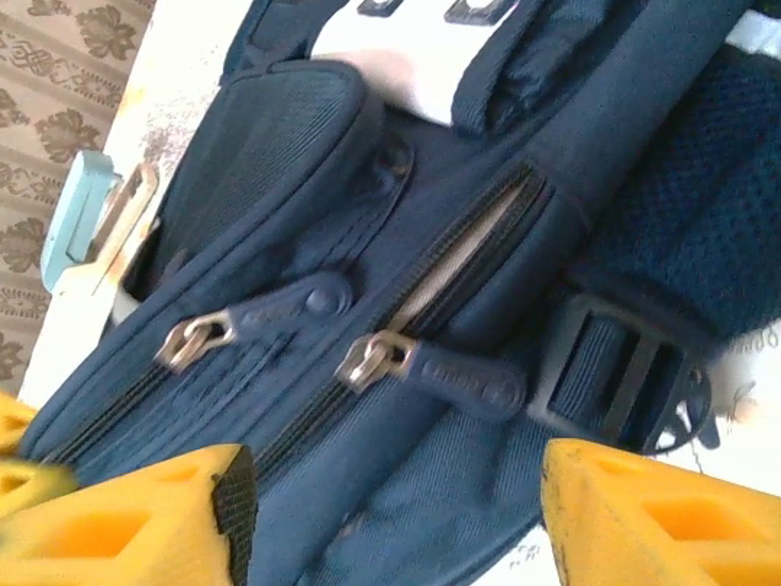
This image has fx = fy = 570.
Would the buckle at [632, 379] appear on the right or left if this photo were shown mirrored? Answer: left
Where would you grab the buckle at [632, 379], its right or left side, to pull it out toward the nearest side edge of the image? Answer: right
